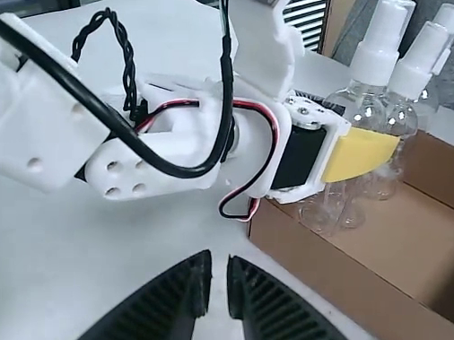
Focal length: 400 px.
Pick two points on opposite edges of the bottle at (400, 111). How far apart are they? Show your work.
Physical span: about 14.9 cm
Opposite edges: (372, 197), (431, 22)
Apparent span = sqrt((431 - 372)^2 + (197 - 22)^2) = 185 px
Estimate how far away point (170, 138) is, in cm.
15.8
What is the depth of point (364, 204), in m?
0.359
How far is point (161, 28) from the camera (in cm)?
57.5
